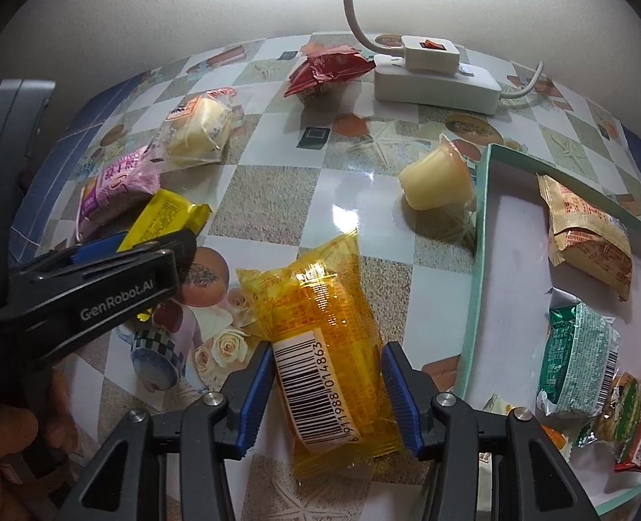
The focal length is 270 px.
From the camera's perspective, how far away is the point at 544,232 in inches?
5.58

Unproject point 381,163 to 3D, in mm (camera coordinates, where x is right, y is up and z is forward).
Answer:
(42, 68, 178)

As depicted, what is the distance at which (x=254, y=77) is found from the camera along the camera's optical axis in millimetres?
250

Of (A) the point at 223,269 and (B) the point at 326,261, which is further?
(A) the point at 223,269

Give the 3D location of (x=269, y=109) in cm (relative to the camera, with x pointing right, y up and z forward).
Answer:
(-4.7, 13.9, 21.9)

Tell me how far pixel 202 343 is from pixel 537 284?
0.211 metres

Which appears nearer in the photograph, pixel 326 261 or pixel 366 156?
pixel 326 261

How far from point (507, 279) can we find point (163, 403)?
0.747ft

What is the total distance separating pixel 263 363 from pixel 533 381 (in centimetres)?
14.9

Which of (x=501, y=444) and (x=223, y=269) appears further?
(x=223, y=269)

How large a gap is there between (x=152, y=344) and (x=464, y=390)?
18.3 centimetres

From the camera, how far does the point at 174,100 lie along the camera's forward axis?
264 mm

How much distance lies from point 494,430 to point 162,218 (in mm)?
209

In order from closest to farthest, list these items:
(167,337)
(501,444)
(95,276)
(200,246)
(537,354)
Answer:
1. (501,444)
2. (95,276)
3. (537,354)
4. (167,337)
5. (200,246)

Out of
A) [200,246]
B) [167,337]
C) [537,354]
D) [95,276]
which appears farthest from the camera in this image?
[200,246]

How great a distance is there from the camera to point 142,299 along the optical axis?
89mm

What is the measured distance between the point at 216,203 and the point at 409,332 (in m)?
0.154

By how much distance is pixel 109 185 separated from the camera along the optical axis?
0.168m

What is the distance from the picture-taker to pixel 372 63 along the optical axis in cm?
16.2

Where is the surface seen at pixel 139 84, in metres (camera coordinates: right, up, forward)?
(-0.322, 0.320, 0.326)

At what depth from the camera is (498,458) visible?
52 mm

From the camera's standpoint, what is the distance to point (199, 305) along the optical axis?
0.156m

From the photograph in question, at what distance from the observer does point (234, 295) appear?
0.155 meters
